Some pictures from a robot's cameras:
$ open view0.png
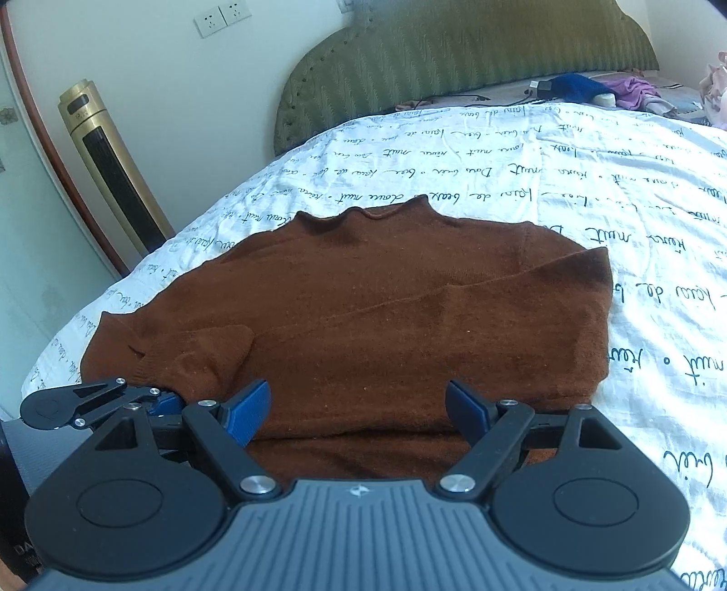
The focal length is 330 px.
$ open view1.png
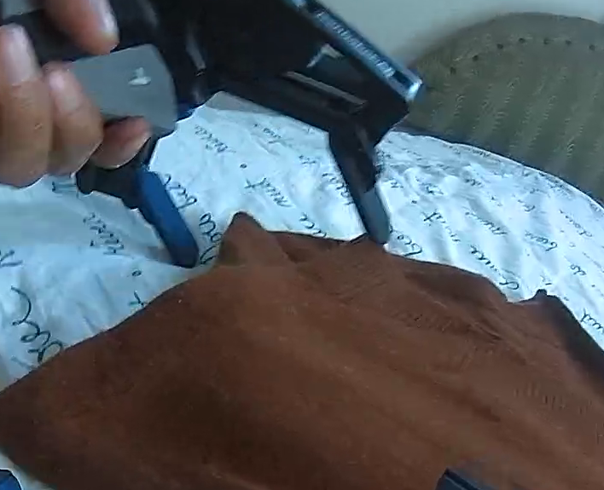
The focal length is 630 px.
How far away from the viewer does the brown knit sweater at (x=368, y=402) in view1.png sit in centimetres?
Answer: Roughly 25.1 cm.
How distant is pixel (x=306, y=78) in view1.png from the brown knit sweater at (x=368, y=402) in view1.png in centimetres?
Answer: Roughly 13.3 cm.
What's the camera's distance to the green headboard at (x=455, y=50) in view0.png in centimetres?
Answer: Roughly 92.0 cm.
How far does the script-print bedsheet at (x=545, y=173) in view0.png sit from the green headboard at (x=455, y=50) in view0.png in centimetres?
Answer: Roughly 93.9 cm.
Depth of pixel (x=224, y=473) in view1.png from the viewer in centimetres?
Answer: Roughly 19.0 cm.
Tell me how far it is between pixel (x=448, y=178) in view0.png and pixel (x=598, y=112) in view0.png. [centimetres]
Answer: Roughly 34.0 cm.
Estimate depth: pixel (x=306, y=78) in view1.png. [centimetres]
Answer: Roughly 25.6 cm.
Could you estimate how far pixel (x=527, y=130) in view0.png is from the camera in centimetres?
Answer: Roughly 42.6 cm.
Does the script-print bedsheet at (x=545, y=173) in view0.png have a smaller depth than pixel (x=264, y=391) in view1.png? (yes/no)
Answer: No.
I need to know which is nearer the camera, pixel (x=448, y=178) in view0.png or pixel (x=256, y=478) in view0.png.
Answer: Pixel (x=256, y=478) in view0.png.
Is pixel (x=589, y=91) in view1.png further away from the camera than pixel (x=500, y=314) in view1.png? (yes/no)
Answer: Yes.
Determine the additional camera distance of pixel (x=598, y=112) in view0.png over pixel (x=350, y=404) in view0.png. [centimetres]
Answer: Roughly 20.3 cm.
